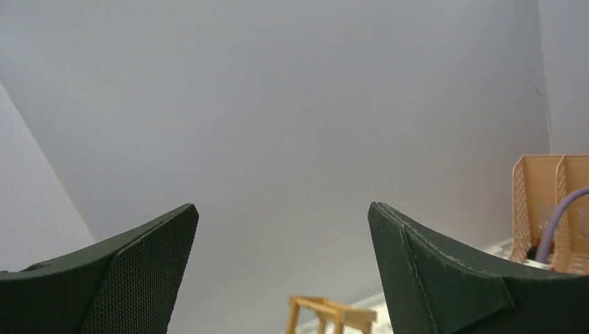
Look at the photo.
(1) Tell me the depth offset from point [117, 272] to the wall at [281, 209]. Give it in meters. Roughly is fine. Format: JSON
Solution: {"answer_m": 0.66}
(2) How far is point [569, 280] from where the picture was taken? Give it in meters. Roughly is fine. Format: JSON
Solution: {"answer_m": 0.04}
(3) Which is farther from the spot the photo was taken from, point [308, 117] or point [437, 225]? Format: JSON
Solution: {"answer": "point [437, 225]"}
(4) Give the 3D distance separating the wall at [281, 209] and point [311, 275]. Give it in meters. Roughly is fine. Format: JSON
Solution: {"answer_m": 0.21}
(5) Does point [311, 275] appear deeper in the image than point [119, 94]? Format: JSON
Solution: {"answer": true}
(6) How far does the camera sit from point [551, 44]? Give it in meters. Roughly is fine. Format: JSON
Solution: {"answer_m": 0.76}
